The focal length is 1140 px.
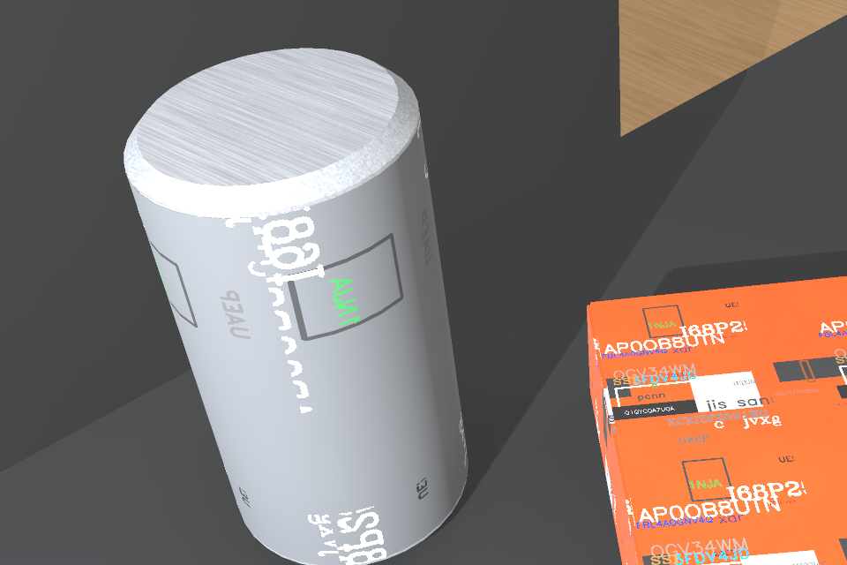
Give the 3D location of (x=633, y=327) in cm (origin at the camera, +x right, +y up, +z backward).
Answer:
(5.7, -1.2, -31.2)

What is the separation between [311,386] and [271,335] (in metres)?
0.017

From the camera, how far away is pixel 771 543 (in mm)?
252

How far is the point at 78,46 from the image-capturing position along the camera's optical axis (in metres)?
0.649

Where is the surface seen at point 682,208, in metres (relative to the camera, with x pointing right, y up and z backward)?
(0.093, 0.026, -0.409)

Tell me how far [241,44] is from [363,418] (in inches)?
19.28

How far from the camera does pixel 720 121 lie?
1.480ft

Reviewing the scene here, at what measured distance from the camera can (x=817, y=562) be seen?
0.809 feet

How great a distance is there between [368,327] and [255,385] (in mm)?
30

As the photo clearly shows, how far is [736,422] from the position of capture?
0.920 ft

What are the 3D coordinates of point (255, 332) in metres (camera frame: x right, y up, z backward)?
(-0.037, -0.011, -0.249)

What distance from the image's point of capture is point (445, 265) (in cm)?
40.0

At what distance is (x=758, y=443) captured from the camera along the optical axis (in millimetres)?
274

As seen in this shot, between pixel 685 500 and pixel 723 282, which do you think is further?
pixel 723 282

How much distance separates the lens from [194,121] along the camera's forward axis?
25.2 centimetres

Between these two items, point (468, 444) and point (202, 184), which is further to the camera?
point (468, 444)

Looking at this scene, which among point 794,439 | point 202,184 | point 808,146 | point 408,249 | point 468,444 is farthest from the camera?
point 808,146

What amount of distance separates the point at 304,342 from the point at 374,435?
3.5 centimetres

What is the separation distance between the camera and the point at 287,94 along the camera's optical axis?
0.840 ft

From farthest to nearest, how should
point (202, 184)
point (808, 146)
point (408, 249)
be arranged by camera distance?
point (808, 146) > point (408, 249) > point (202, 184)

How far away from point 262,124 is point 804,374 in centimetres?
15.0

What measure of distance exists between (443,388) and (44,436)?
1.781ft

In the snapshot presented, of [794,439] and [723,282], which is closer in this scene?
[794,439]
